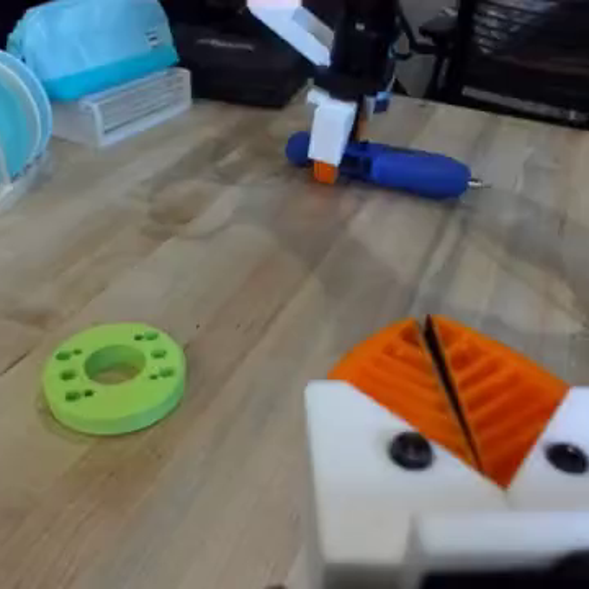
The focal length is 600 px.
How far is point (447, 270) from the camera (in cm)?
54.3
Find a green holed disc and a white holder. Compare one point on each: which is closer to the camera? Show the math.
Green holed disc: at (115, 368), depth ~ 40.8 cm
White holder: at (5, 188), depth ~ 58.8 cm
Comparison: 40.8 < 58.8
Answer: green holed disc
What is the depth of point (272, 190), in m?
0.654
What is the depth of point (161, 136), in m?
0.755
